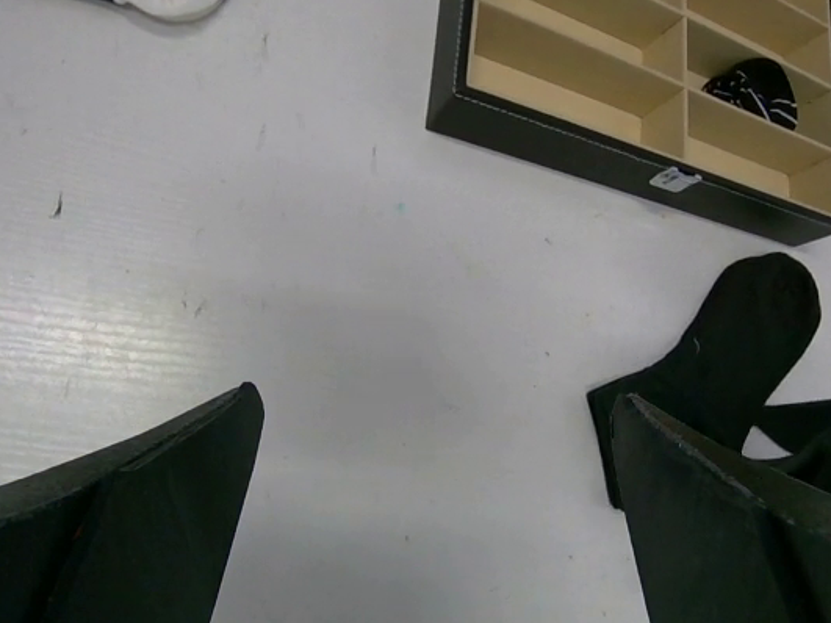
Operator: Which way should the gripper move sideways to bump into the dark sock at (x=755, y=324), right or left, from the camera's view?
Robot: Right
Operator: Suppose the dark sock at (x=755, y=324) gets flicked horizontally so it crosses the whole picture before leaving. Does it go left or right?
Robot: Left
